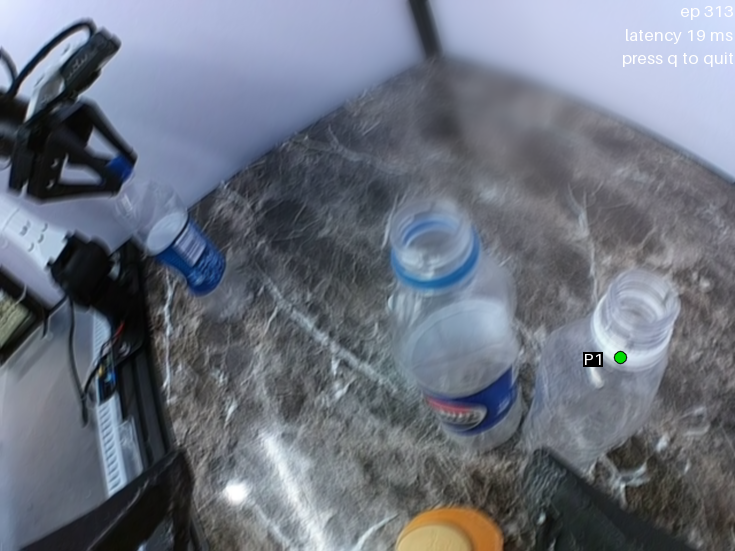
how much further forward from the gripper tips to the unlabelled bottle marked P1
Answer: 1.1 in
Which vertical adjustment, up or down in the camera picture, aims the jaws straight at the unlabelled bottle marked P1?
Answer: Up
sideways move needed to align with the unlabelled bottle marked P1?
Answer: Right 3.6 in
